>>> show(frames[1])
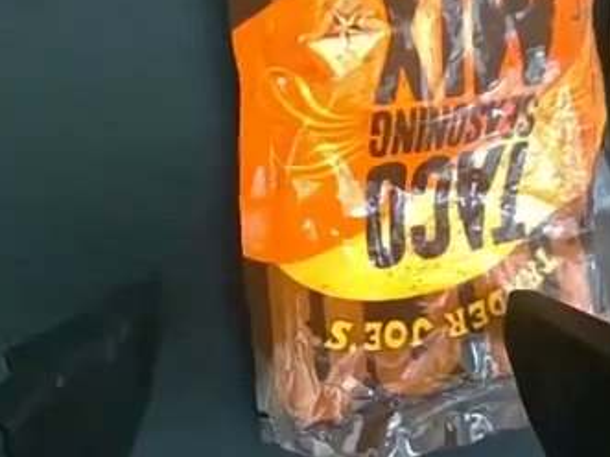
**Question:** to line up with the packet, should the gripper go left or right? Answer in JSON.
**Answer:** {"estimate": "right"}

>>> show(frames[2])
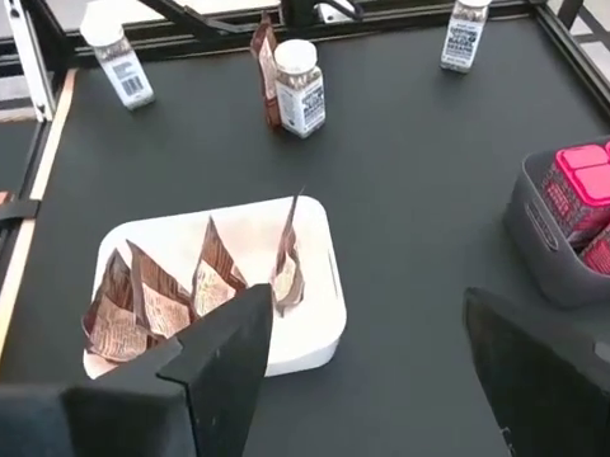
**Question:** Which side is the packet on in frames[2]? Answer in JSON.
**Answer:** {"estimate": "left"}

